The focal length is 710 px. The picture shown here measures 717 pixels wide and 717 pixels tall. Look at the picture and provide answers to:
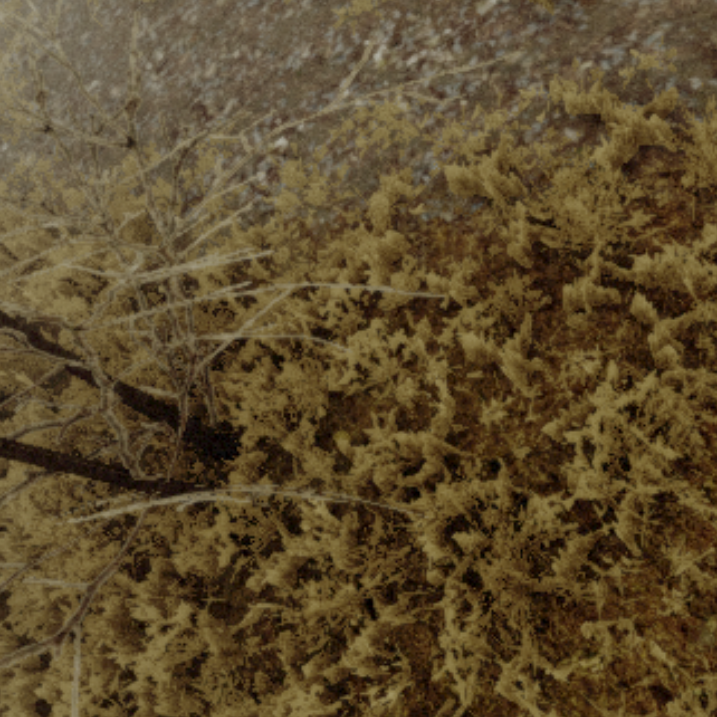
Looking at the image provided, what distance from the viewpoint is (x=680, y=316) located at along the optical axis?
4.59 meters

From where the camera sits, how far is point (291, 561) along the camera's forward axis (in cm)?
497

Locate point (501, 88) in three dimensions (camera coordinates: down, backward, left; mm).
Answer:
(-2227, -5724, -1150)

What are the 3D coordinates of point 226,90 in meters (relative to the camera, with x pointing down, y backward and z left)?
(-2.85, -7.19, 1.40)

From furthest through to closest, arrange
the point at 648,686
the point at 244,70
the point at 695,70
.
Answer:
the point at 244,70, the point at 695,70, the point at 648,686

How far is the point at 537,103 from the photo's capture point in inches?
218

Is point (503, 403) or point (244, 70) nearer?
point (503, 403)

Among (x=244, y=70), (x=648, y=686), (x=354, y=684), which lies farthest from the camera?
(x=244, y=70)

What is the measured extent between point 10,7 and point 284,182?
23.0 feet

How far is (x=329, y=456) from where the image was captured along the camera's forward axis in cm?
528

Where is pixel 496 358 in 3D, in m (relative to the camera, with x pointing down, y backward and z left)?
(-0.03, -4.84, -0.90)

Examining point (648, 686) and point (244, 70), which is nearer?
point (648, 686)

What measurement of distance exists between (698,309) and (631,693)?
2.17 meters

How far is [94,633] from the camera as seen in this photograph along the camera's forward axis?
17.1 feet

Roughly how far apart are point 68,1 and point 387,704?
31.5ft

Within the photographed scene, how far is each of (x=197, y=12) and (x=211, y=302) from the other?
4326mm

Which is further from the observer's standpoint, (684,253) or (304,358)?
(304,358)

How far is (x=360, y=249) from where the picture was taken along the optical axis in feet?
17.5

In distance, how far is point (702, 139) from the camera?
4379mm

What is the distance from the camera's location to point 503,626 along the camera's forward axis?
4447mm

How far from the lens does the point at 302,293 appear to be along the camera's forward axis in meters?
5.79

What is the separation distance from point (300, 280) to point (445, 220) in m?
1.30

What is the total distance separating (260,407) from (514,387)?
68.9 inches
